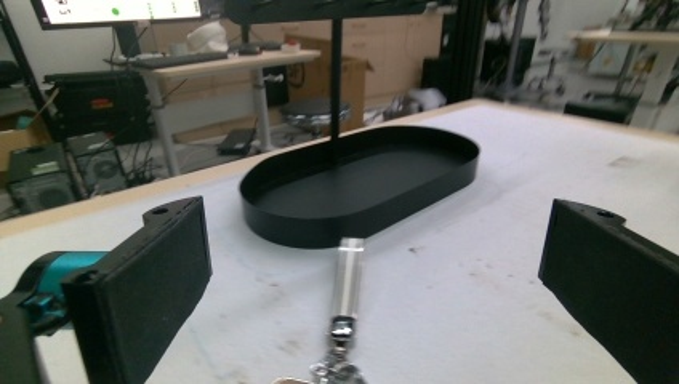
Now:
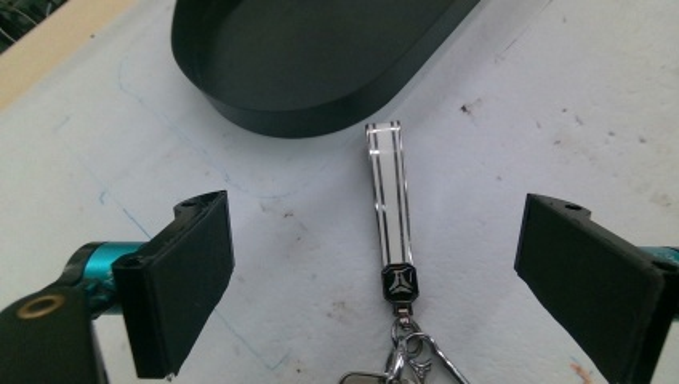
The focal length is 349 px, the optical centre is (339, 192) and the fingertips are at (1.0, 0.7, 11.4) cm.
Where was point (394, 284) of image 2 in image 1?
[338, 328]
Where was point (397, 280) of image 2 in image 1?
[341, 326]
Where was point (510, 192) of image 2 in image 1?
[436, 296]
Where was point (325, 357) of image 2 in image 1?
[267, 376]
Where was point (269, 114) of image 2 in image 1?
[282, 219]
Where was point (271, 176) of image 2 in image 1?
[270, 263]
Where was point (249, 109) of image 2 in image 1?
[270, 214]
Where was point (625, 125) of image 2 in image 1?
[519, 272]
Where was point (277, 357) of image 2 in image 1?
[228, 371]
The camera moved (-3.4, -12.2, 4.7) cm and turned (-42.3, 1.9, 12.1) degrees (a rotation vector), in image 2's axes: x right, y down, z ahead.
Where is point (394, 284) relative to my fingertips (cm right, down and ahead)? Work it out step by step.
In image 1: (338, 328)
Lens distortion: small
With the camera's turn undone = (338, 328) rotated by (42.3, -1.9, -12.1) degrees = (326, 58)
Parallax in y = 58 - 284 = -226 px
Pixels from centre = 58 - 192 = -134 px
Depth = (focal length * move down - pixels from centre * move ahead) / parallax = (349 * (-12.2) - (-134) * 4.7) / (-226) = (-4257.8 - (-629.8)) / (-226) = -3628 / (-226) = 16.1 cm
Right of the camera = (x - centre x) * depth / focal length = (394 - 339) * 16.1 / 349 = 2.5 cm
Down from the camera = (y - centre y) * depth / focal length = (284 - 192) * 16.1 / 349 = 4.2 cm
Offset = (right, down, depth) - fingertips = (2.5, 4.2, 16.1) - (1.0, 0.7, 11.4) = (1.5, 3.5, 4.7) cm
Between the fingers? no
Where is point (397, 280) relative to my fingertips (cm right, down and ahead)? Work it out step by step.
In image 1: (341, 326)
Lens distortion: small
With the camera's turn undone = (341, 326) rotated by (42.3, -1.9, -12.1) degrees = (329, 56)
Parallax in y = 56 - 280 = -224 px
Pixels from centre = 56 - 192 = -136 px
Depth = (focal length * move down - pixels from centre * move ahead) / parallax = (349 * (-12.2) - (-136) * 4.7) / (-224) = (-4257.8 - (-639.2)) / (-224) = -3618.6 / (-224) = 16.2 cm
Right of the camera = (x - centre x) * depth / focal length = (397 - 339) * 16.2 / 349 = 2.7 cm
Down from the camera = (y - centre y) * depth / focal length = (280 - 192) * 16.2 / 349 = 4.1 cm
Offset = (right, down, depth) - fingertips = (2.7, 4.1, 16.2) - (1.0, 0.7, 11.4) = (1.7, 3.4, 4.8) cm
Between the fingers? no
